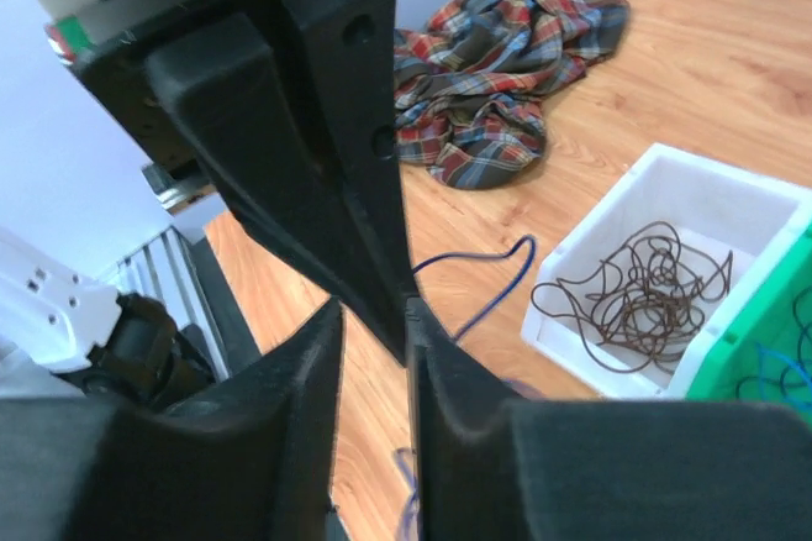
Query: Tool tip moves 10 centimetres along its heading. Still short of the white bin at (736, 210) afterwards?
Result: yes
Query: Operator check: the white bin at (736, 210) left or right of TCP? Tell me briefly.
Result: The white bin at (736, 210)? right.
